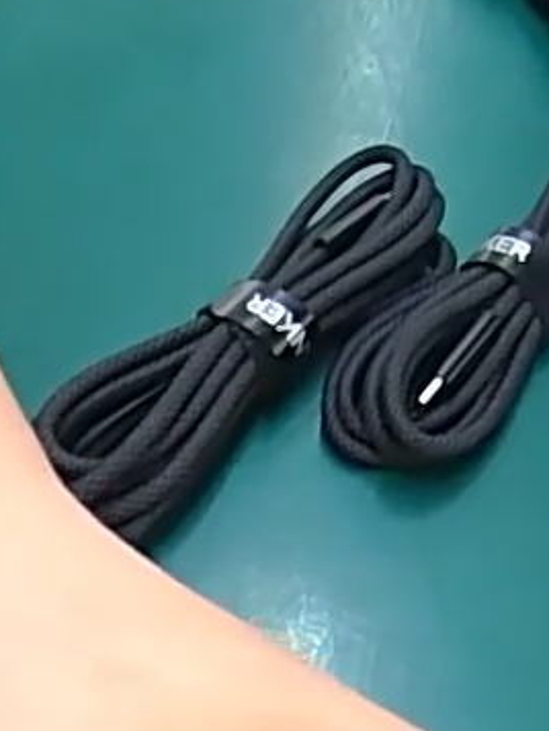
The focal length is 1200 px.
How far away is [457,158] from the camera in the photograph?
0.330m

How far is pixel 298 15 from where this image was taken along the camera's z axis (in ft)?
1.111

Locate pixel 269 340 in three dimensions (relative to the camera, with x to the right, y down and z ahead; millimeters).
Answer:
(-1, -5, 242)

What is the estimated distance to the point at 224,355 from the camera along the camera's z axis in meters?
0.243

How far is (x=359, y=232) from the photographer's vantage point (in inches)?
10.05

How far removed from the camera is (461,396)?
0.811 ft

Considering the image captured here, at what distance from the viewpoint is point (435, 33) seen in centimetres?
33.8

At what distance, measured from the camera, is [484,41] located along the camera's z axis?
1.098ft

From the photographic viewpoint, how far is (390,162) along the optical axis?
0.883ft

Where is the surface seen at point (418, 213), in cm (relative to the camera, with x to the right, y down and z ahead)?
(3.2, -3.3, 25.8)

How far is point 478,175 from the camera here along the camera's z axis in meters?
0.330

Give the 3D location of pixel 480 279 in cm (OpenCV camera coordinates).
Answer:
(4.4, -1.8, 25.4)

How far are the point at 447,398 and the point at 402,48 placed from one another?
131 millimetres
